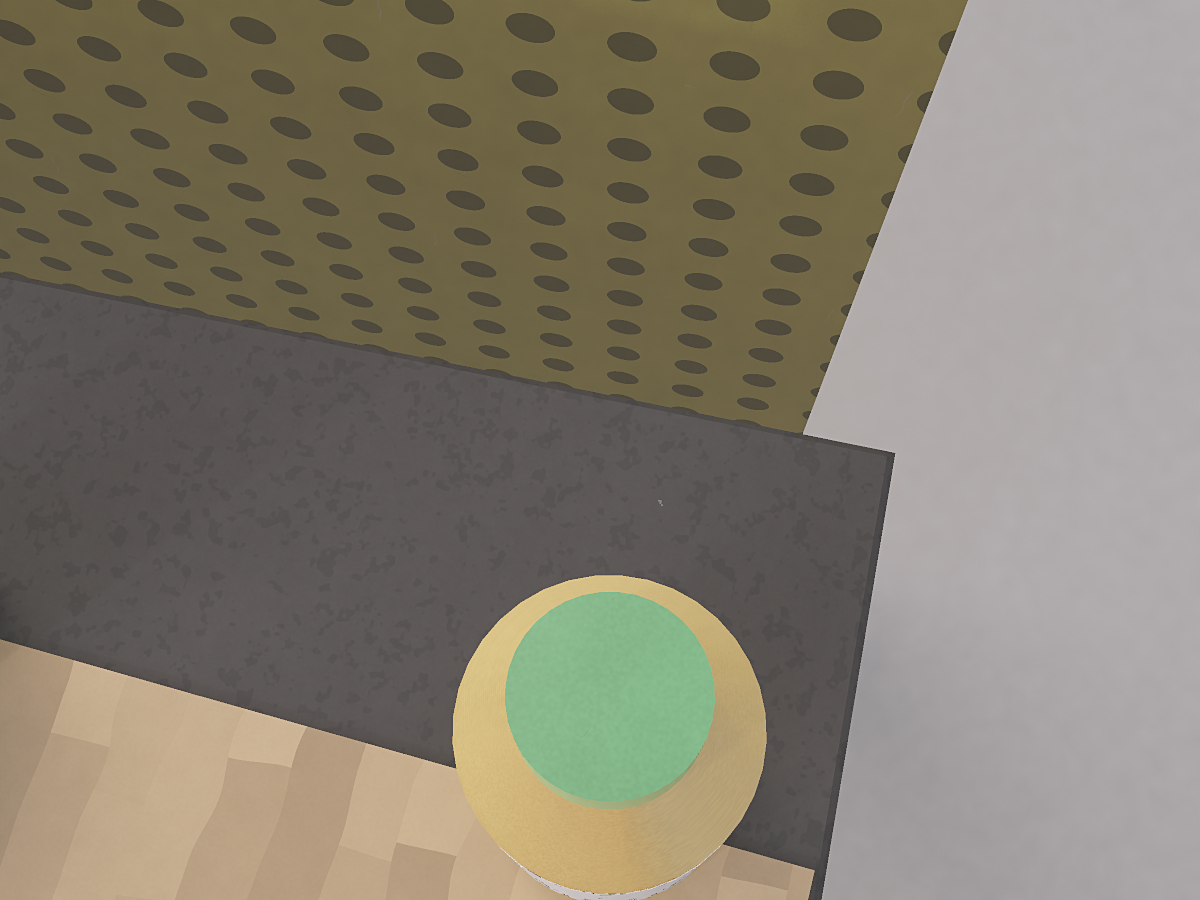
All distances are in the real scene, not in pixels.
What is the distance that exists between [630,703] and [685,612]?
0.117 feet

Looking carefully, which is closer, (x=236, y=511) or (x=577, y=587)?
(x=577, y=587)

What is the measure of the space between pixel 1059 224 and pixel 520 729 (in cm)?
115.2

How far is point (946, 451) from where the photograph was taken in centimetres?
121.7

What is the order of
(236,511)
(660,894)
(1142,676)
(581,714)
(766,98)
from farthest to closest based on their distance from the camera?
(1142,676) > (766,98) > (236,511) > (660,894) > (581,714)

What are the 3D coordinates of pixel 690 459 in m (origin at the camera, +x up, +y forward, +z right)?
(-0.002, 0.356, 0.021)

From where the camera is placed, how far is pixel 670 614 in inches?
8.80

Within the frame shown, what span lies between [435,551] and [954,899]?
872 mm

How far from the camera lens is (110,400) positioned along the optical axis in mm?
361

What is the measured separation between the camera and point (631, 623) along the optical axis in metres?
0.223

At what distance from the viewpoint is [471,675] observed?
254 mm

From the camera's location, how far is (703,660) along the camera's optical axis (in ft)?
0.726

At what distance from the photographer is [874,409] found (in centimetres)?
122.8

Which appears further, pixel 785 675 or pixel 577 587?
pixel 785 675

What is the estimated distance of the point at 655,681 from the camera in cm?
22.0

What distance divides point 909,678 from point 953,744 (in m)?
0.058

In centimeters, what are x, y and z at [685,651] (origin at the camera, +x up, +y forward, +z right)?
(-2.9, 22.2, 1.2)
